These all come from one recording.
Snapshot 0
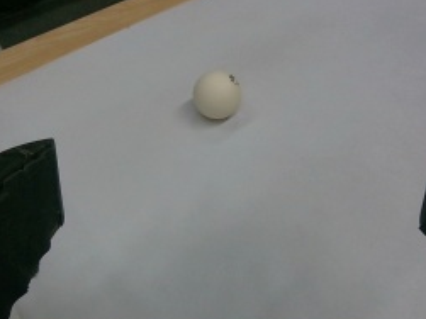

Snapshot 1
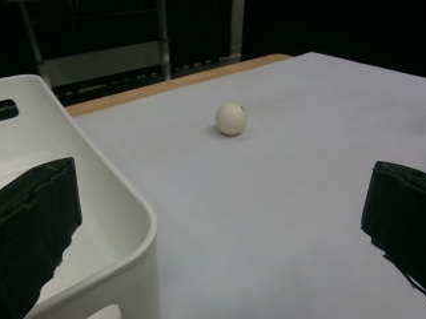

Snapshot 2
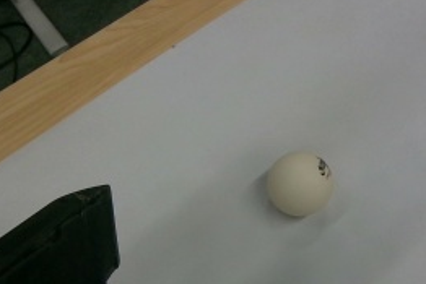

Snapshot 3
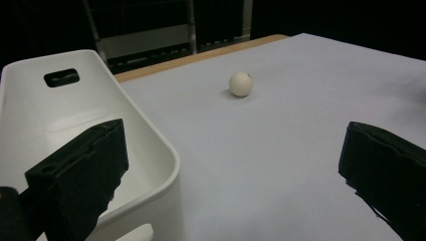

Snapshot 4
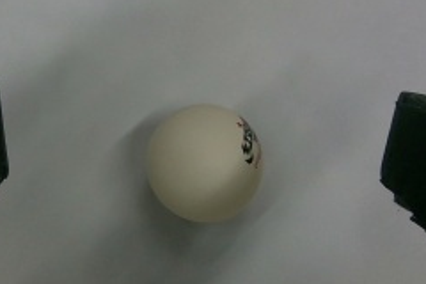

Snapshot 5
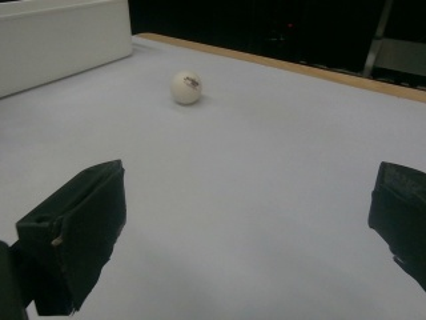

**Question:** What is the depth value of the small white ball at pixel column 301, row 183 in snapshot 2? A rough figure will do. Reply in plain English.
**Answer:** The estimated depth of the small white ball at pixel column 301, row 183 in snapshot 2 from the camera is 8 inches.

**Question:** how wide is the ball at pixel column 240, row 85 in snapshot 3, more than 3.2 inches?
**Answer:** no

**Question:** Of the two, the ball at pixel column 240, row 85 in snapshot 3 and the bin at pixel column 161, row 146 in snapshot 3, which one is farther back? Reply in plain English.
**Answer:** Depth comparison of the ball at pixel column 240, row 85 in snapshot 3 and the bin at pixel column 161, row 146 in snapshot 3: the farther is the ball.

